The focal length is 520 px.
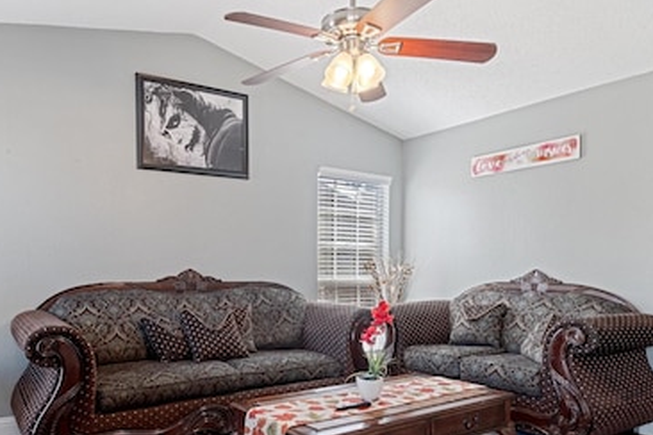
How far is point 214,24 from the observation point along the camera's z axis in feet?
13.3

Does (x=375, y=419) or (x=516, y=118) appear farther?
(x=516, y=118)

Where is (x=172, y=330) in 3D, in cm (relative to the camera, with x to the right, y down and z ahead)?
(-107, 79, 347)

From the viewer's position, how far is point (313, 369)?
11.8 feet

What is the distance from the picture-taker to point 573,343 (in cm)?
313

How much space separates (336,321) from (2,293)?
2342mm

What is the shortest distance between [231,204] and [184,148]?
1.92 feet

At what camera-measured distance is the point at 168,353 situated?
11.1ft

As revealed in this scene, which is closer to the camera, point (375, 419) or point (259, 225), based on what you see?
point (375, 419)

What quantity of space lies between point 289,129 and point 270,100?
304mm

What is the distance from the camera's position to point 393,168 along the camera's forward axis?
5.63 m

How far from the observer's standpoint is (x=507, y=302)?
14.0 feet

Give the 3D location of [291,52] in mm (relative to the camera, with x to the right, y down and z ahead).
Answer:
(-291, -1297, 4288)

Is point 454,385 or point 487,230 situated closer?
point 454,385

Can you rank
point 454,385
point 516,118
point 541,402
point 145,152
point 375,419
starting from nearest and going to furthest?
point 375,419 → point 454,385 → point 541,402 → point 145,152 → point 516,118

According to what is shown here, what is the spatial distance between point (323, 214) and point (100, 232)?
2113 mm

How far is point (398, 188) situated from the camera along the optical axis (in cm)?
567

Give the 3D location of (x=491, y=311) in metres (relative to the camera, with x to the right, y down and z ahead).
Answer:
(1.29, 0.75, 4.17)

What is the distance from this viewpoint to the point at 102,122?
3.78 metres

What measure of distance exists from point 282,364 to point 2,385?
6.15ft

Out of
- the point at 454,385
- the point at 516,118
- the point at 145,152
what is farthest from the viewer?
the point at 516,118

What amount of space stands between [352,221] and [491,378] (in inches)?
87.2

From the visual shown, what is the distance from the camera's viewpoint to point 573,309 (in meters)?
3.90
